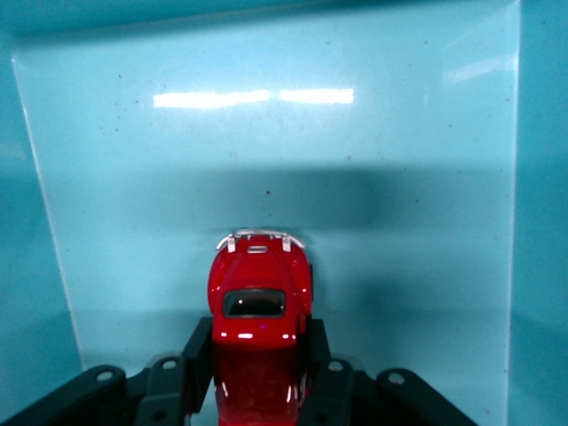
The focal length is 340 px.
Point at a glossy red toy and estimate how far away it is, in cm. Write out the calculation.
Pixel: (259, 287)
Opposite edges: (213, 327), (305, 327)
Size in the image = 305 - 213 = 92 px
True size: about 3.7 cm
Depth = focal length * true size / size in the image = 340 * 3.7 / 92 = 13.7 cm
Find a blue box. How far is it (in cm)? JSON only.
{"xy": [391, 132], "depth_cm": 14.8}
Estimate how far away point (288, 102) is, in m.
0.148
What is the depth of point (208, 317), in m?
0.157
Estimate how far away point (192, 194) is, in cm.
15.8
